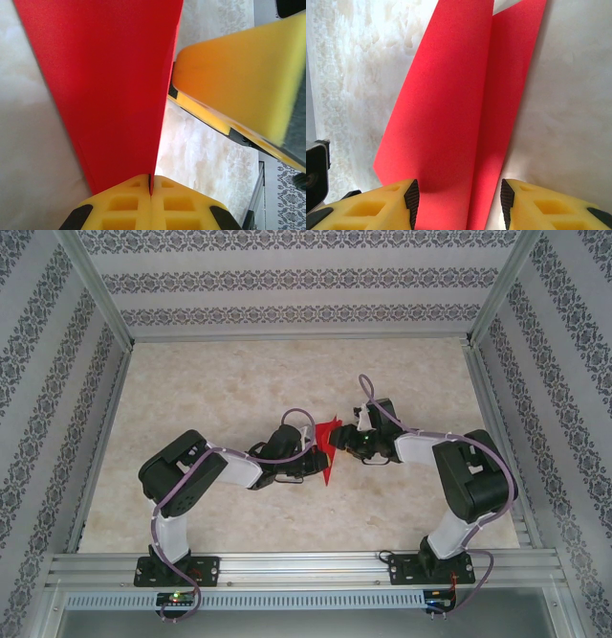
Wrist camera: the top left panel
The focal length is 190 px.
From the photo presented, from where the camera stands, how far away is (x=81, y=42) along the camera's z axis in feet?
0.279

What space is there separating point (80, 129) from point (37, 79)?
27mm

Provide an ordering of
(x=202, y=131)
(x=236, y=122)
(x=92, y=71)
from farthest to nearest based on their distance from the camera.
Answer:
(x=202, y=131)
(x=92, y=71)
(x=236, y=122)

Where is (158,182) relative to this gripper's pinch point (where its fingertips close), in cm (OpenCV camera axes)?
(0.3, -0.6, -1.2)

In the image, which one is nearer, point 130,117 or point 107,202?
point 107,202

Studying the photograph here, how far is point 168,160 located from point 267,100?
10.7 centimetres

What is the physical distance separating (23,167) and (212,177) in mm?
204

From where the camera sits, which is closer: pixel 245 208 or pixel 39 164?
pixel 39 164

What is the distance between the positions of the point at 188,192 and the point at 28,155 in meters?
0.063

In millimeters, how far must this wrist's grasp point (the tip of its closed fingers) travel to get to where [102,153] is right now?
29

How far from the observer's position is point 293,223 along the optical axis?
0.555 metres

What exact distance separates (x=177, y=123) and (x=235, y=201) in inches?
9.15

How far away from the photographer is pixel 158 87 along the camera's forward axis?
0.356 ft

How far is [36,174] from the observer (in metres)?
0.073

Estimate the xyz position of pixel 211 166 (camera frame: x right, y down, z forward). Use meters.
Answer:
(0.074, 0.060, 0.222)

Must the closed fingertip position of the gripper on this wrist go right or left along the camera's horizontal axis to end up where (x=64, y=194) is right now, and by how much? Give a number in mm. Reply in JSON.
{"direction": "left", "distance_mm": 38}

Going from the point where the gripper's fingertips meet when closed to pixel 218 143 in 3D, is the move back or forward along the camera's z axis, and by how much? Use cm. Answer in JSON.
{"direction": "forward", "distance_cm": 14.7}

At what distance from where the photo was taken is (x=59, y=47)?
0.256ft

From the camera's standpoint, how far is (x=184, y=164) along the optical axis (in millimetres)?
169

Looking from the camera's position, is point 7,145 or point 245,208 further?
point 245,208

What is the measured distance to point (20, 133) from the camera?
0.069 m

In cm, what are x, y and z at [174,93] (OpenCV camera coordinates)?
(1.5, -1.4, 11.6)

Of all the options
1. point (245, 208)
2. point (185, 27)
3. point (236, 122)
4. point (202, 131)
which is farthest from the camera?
point (245, 208)

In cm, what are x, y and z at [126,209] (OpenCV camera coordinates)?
(-0.9, 3.6, 7.3)

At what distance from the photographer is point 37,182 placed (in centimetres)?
7.4

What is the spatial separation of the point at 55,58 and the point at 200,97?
0.060 metres

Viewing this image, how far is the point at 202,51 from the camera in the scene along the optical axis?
0.062 meters
